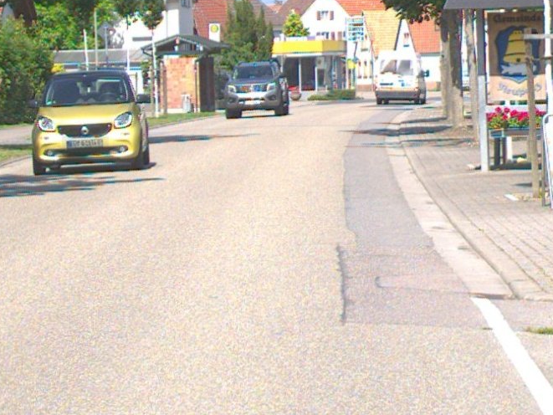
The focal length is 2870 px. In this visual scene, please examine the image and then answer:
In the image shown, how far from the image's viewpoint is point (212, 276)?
68.2 ft

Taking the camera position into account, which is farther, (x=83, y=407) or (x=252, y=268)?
(x=252, y=268)

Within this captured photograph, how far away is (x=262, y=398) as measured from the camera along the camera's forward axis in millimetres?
13387

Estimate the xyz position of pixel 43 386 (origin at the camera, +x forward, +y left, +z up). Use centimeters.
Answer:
(1380, 112, -85)

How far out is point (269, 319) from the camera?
17354 millimetres

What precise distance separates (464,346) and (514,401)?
247cm

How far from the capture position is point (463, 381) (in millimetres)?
14031

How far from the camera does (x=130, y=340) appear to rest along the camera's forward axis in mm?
16137

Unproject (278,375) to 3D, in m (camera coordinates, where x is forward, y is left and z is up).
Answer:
(14.29, -0.01, -0.83)

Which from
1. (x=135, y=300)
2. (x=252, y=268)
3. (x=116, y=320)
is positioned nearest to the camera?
(x=116, y=320)

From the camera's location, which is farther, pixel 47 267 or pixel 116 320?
pixel 47 267

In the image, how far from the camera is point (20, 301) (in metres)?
18.8

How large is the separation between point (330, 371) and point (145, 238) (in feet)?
36.1

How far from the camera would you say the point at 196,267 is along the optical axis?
71.0ft

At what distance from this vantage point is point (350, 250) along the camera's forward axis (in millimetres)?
23598

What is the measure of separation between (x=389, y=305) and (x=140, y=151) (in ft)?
82.9

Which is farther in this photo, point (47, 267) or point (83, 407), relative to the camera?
point (47, 267)

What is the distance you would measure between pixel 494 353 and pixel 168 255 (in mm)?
7864

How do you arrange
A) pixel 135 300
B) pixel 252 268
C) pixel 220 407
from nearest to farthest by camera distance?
pixel 220 407 < pixel 135 300 < pixel 252 268

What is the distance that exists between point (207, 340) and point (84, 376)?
1.84 m

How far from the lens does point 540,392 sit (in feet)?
44.7

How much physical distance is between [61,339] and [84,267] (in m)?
5.69

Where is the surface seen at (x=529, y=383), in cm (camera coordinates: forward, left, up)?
(1392, -123, -85)
